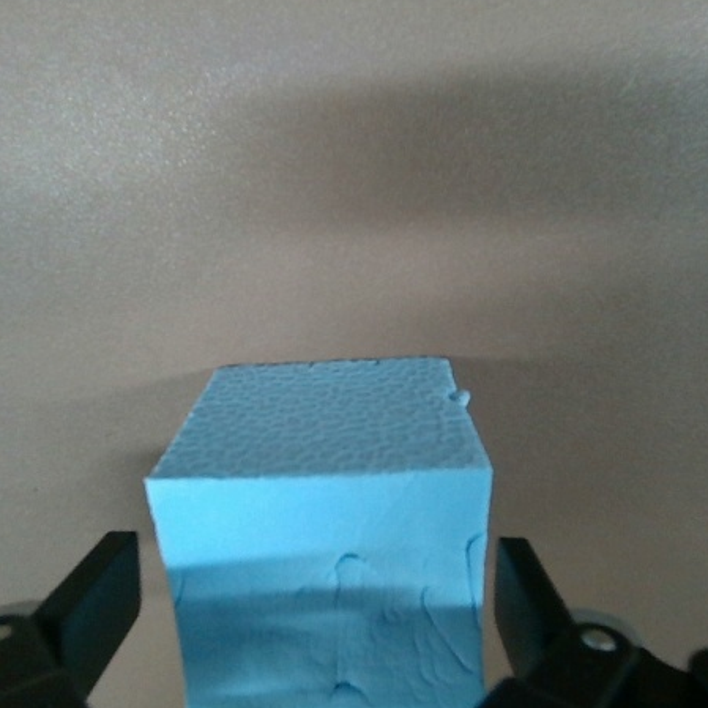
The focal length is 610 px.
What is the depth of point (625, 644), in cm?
10.3
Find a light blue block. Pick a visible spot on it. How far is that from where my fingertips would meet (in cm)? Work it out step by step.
Where the fingertips would meet: pixel (318, 573), depth ≈ 16.4 cm
Light blue block: pixel (322, 489), depth ≈ 9.8 cm
Forward = object depth - fingertip depth = 9.8 - 16.4 = -6.6 cm
Right of the fingertips ≈ 0.5 cm
Down from the fingertips ≈ -3.9 cm
Total distance = √(forward² + right² + down²) = √((-6.6)² + 0.5² + (-3.9)²) = 7.7 cm
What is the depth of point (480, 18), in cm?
13.0
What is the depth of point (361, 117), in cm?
13.7
